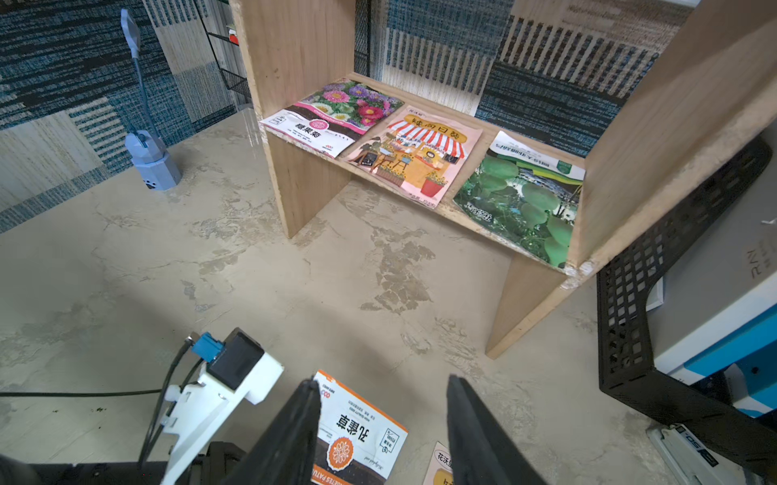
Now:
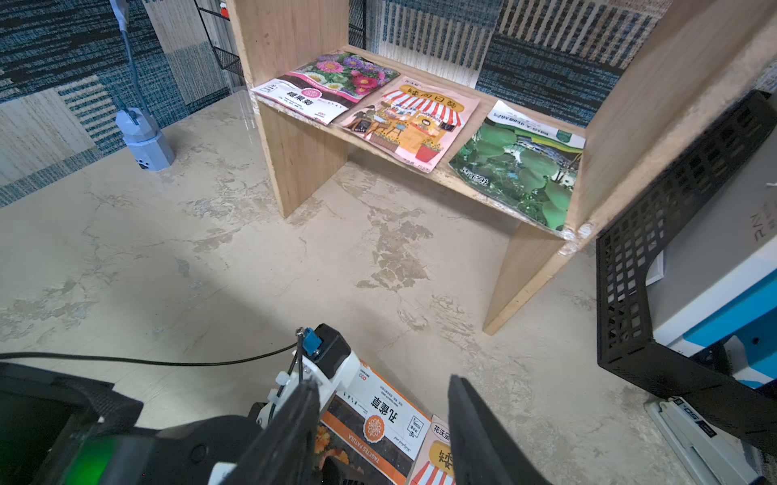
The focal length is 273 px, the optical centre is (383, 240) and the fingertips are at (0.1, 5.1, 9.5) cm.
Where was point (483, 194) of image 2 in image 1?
[487, 229]
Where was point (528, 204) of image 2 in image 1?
[531, 240]
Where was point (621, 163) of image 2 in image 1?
[620, 205]
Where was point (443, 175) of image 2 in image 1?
[448, 209]
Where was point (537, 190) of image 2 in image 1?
[539, 226]
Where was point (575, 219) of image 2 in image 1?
[576, 255]
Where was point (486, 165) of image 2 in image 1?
[489, 200]
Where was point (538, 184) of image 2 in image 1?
[540, 219]
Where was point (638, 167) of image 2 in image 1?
[637, 214]
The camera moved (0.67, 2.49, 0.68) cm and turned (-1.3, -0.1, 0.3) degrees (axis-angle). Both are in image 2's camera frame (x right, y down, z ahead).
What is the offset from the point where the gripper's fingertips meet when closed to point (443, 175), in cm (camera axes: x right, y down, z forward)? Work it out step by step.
In image 1: (448, 209)
Lens distortion: small
Without the rotation = (448, 209) rotated by (1.3, 0.1, -0.3) degrees = (449, 202)
Disparity in y = 202 − 175 = 27 px
Pixels from centre = 202 − 240 = -38 px
Depth = (focal length × move down − pixels from centre × move ahead) ÷ disparity = (273 × 2.49 − (-38) × 0.68) ÷ 27 = (679.77 − (-25.84)) ÷ 27 = 705.61 ÷ 27 = 26.1 cm
Right of the camera ≈ 5.7 cm
Down from the camera ≈ -5.8 cm
Offset = (right, down, depth) − fingertips = (5.7, -5.8, 26.1) − (0.1, 5.1, 9.5) = (5.6, -10.9, 16.6) cm
Between the fingers? no
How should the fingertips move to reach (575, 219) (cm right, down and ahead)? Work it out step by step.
In image 1: (576, 255)
Lens distortion: small, but non-square pixels can throw off triangulation
Estimated depth ≈ 25.4 cm
Right of the camera ≈ 17.8 cm
Down from the camera ≈ -1.8 cm
Offset = (right, down, depth) − fingertips = (17.8, -1.8, 25.4) − (0.1, 5.1, 9.5) = (17.7, -6.9, 15.9) cm
Between the fingers? no
